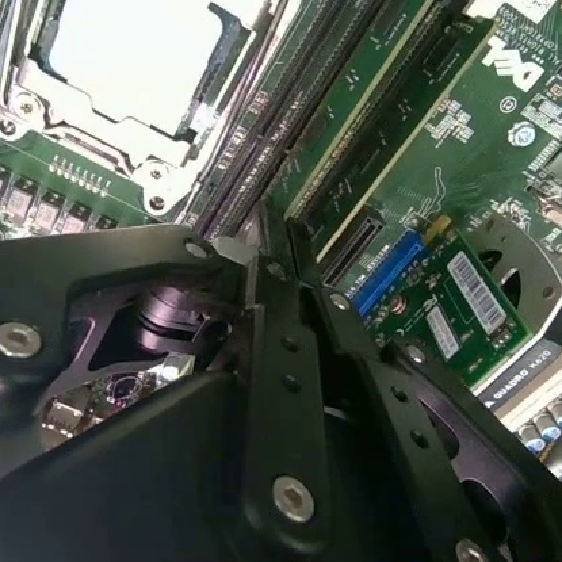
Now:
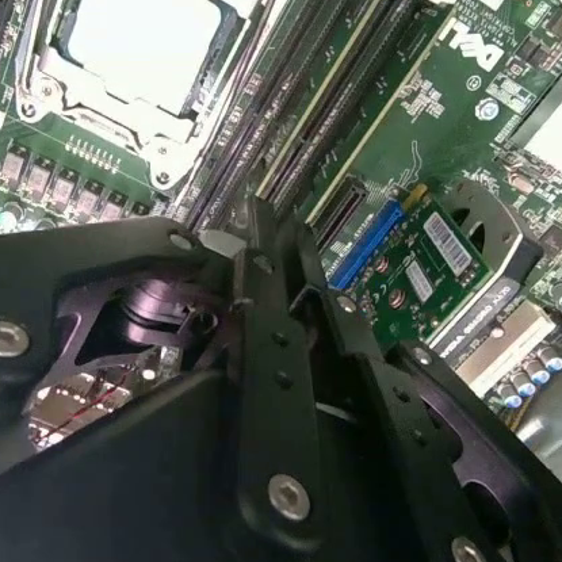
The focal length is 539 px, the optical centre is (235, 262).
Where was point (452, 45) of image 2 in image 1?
[486, 62]
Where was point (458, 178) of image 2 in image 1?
[486, 210]
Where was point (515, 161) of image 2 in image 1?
[550, 192]
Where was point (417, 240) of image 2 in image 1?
[440, 282]
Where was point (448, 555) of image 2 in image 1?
on the gripper
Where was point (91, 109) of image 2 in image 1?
[76, 127]
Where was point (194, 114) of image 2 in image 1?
[191, 134]
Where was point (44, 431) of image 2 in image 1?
hidden
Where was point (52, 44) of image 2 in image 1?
[31, 55]
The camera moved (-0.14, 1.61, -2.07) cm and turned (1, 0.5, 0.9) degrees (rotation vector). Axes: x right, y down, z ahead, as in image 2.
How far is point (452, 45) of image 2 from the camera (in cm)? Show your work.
Match in image 1: (486, 62)
Lens distortion: small
Corrected for the turn = (486, 62) rotated by (-1, -0.5, -0.9) degrees = (476, 70)
Shift in y = 70 - 45 = 25 px
Pixels from centre = 70 - 262 = -192 px
Depth = (focal length × move down - pixels from centre × move ahead) / shift = (539 × 1.61 - (-192) × (-2.07)) / 25 = (867.79 - 397.44) / 25 = 470.35 / 25 = 18.8 cm
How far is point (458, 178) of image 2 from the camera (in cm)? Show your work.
Match in image 1: (486, 210)
Lens distortion: small
Corrected for the turn = (486, 210) rotated by (-1, -0.5, -0.9) degrees = (479, 216)
Shift in y = 216 - 178 = 38 px
Pixels from centre = 216 - 262 = -46 px
Depth = (focal length × move down - pixels from centre × move ahead) / shift = (539 × 1.61 - (-46) × (-2.07)) / 38 = (867.79 - 95.22) / 38 = 772.57 / 38 = 20.3 cm
